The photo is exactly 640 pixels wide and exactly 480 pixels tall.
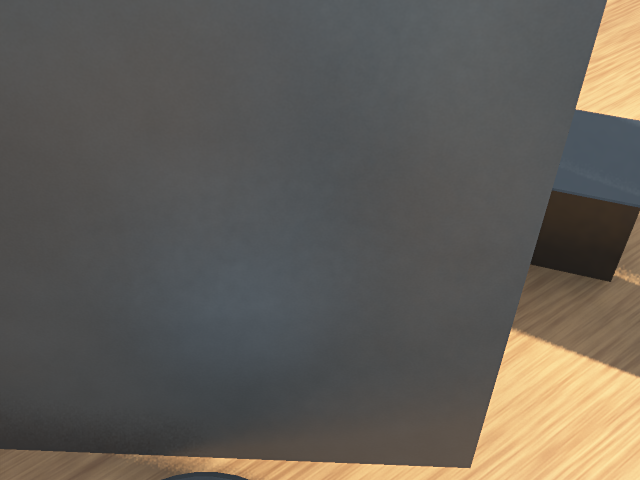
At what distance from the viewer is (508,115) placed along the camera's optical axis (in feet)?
0.629

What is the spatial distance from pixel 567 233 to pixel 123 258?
22.9 centimetres

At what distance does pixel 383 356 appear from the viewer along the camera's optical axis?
0.263 m

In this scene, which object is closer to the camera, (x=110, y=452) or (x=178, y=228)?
(x=178, y=228)

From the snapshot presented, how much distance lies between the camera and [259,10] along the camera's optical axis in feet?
0.572

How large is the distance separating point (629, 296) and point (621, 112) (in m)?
0.162

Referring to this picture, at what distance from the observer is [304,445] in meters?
0.306

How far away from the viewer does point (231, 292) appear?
0.243 meters

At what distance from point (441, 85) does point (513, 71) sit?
0.056ft

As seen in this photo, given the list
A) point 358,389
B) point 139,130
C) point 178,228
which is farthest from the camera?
point 358,389

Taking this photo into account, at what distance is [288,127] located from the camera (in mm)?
197

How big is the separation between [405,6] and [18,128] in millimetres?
105

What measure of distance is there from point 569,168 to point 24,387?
26.1cm

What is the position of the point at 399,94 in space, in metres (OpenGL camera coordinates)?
(0.020, 0.036, -0.189)

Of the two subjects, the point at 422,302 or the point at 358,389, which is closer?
the point at 422,302

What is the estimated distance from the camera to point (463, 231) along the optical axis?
0.220 metres

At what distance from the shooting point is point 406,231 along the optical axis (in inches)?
8.71

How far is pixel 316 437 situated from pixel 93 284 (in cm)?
11.1

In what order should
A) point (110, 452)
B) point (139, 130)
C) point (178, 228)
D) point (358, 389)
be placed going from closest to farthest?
1. point (139, 130)
2. point (178, 228)
3. point (358, 389)
4. point (110, 452)

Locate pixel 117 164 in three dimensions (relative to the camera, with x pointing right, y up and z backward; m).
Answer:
(-0.055, 0.020, -0.208)

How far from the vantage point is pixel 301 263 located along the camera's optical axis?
0.232 meters

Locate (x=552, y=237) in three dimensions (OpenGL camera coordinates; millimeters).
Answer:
(115, 1, -378)

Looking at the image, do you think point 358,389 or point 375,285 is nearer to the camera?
point 375,285
